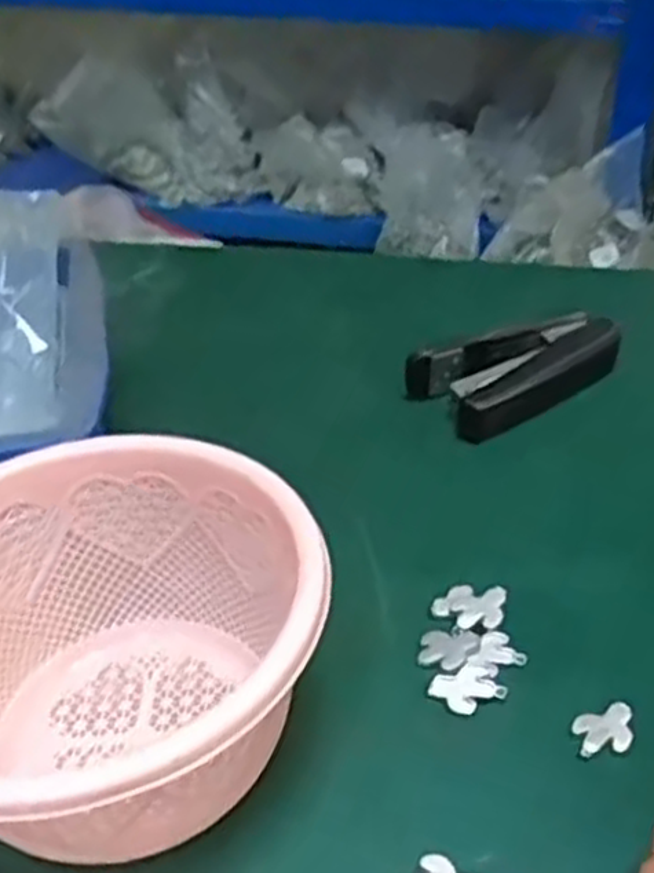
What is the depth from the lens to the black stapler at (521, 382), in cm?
53.0
